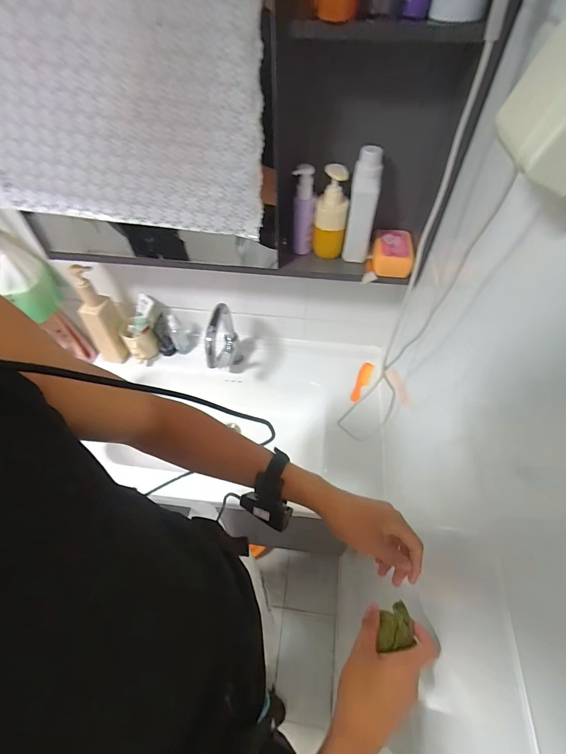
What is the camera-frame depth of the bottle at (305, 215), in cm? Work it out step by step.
Edges: (303, 164), (303, 255)
True span across the view ≈ 17.2 cm
Span in pixels = 255 - 164 = 91 px
Focal length ≈ 350 px
Distance from the camera = focal length · true span / span in pixels = 350 · 17.2 / 91 = 66.2 cm
